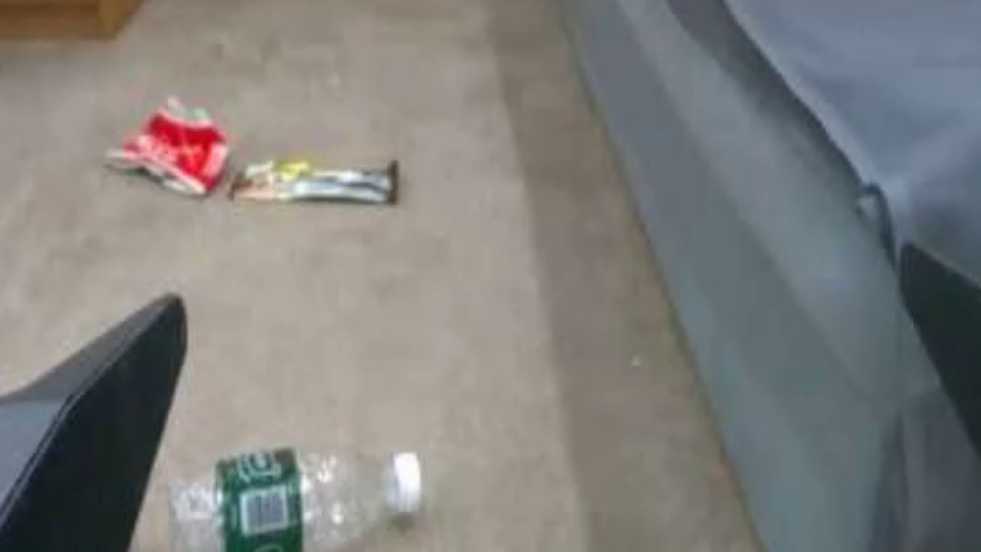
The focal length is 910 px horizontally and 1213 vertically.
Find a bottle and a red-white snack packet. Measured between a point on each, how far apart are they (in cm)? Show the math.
Bottle: at (247, 521), depth ≈ 61.2 cm
Red-white snack packet: at (179, 147), depth ≈ 116.7 cm
Difference across the image ≈ 31.0 cm
Depth difference = 116.7 − 61.2 = 55.5 cm
Distance = √(difference across the image² + depth difference²) = √(31.0² + 55.5²) = 63.6 cm
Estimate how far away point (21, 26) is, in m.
1.563
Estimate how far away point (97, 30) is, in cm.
157.2
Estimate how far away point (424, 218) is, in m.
1.075
